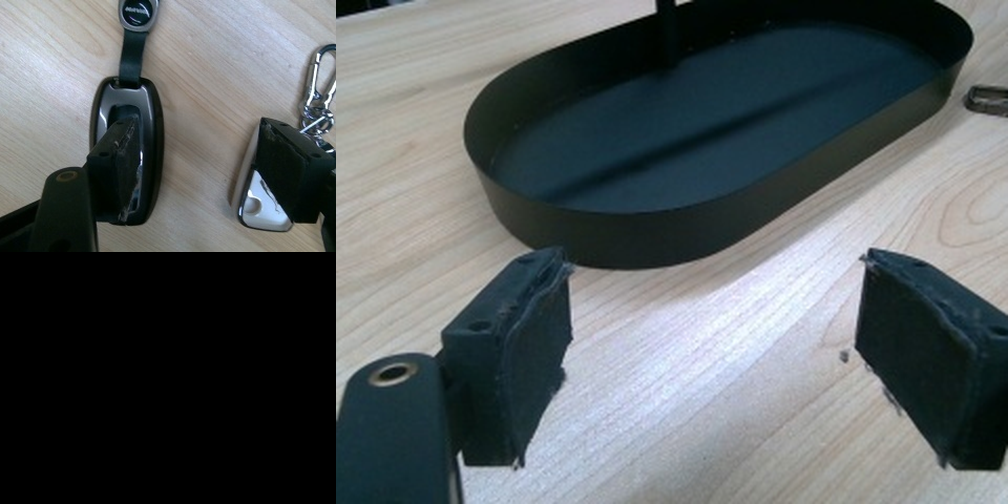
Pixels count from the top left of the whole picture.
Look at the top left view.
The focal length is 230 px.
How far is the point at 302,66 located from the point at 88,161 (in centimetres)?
13.1

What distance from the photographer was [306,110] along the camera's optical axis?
0.443 feet

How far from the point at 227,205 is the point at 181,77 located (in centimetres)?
8.9

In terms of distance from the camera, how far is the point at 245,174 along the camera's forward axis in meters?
0.14

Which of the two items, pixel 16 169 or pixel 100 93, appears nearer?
pixel 100 93

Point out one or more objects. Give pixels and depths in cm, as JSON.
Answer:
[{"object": "clip", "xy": [321, 79], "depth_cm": 13.4}, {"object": "silver fob", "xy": [256, 205], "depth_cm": 13.9}]

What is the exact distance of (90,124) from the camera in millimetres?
128

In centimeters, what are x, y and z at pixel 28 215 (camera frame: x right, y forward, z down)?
(-4.0, 6.7, 2.6)

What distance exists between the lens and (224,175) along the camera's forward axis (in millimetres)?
146

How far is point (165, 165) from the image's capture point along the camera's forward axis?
145 mm

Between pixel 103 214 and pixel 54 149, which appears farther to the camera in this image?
pixel 54 149

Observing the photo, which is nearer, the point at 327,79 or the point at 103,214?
the point at 103,214

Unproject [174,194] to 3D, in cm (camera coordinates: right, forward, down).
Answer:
(0.5, 14.9, 4.5)

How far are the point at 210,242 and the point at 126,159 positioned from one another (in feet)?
0.36

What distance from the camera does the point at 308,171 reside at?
0.222 ft

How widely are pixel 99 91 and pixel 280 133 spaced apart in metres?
0.09

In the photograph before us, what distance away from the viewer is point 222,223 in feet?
0.50

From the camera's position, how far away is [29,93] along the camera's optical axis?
0.14m
